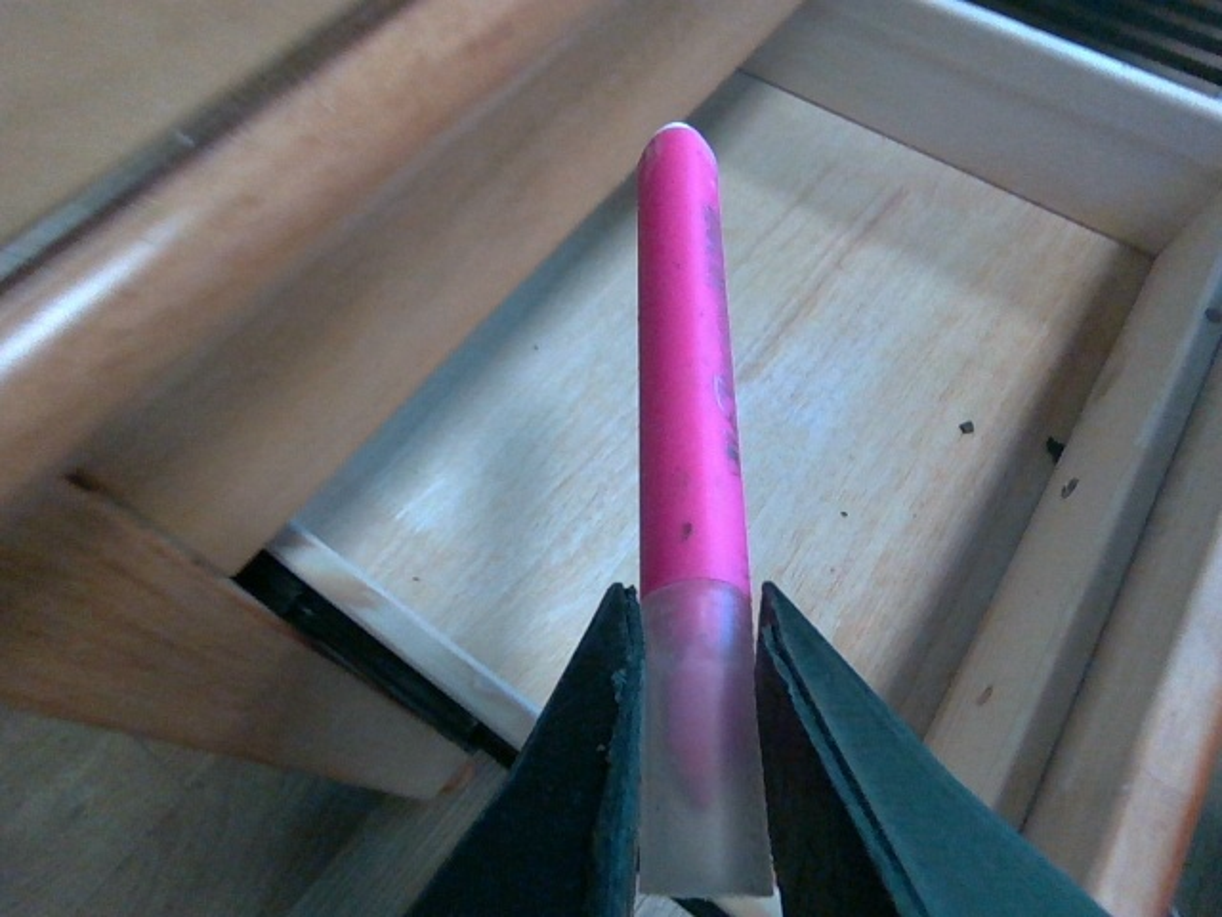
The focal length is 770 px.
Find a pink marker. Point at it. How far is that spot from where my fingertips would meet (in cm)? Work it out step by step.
Where the fingertips would meet: pixel (687, 607), depth ≈ 10.2 cm
Pink marker: pixel (701, 793), depth ≈ 8.8 cm
Forward = object depth - fingertip depth = 8.8 - 10.2 = -1.4 cm
Right of the fingertips ≈ 0.0 cm
Down from the fingertips ≈ 1.9 cm
Distance = √(forward² + right² + down²) = √((-1.4)² + 0.0² + 1.9²) = 2.4 cm
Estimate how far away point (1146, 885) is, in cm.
14.3
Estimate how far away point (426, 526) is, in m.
0.283
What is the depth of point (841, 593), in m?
0.276
